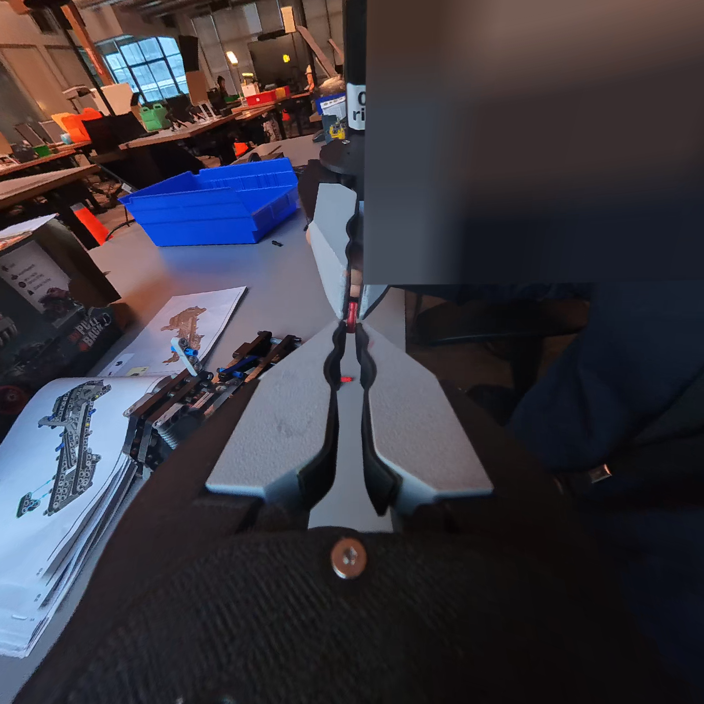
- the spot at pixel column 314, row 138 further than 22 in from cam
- yes
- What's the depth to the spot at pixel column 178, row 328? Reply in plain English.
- Close to 15.5 in.
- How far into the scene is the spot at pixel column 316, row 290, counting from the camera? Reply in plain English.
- Roughly 16.1 in.
